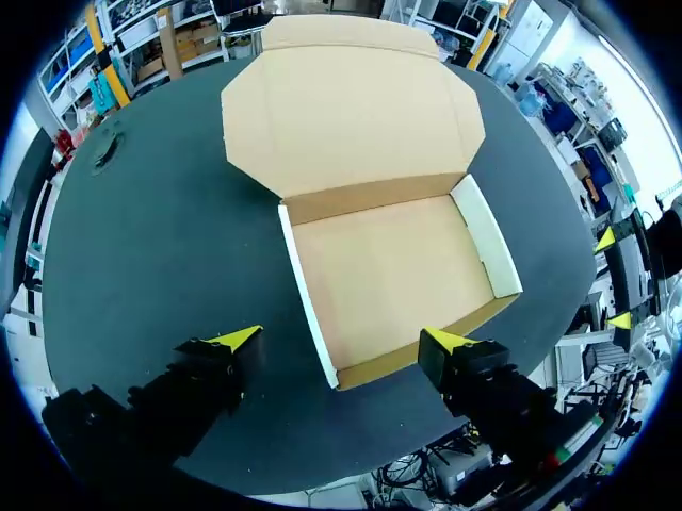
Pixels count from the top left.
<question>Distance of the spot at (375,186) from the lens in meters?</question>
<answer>0.184</answer>
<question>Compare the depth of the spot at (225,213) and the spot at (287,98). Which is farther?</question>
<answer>spot at (225,213)</answer>
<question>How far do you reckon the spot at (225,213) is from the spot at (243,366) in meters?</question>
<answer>0.161</answer>
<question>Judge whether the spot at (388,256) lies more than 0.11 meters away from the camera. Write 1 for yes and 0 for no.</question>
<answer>1</answer>
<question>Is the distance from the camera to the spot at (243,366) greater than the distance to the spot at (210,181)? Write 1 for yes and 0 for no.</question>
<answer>0</answer>
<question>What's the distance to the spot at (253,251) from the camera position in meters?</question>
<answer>0.188</answer>
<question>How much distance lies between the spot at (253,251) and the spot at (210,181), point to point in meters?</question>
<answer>0.100</answer>
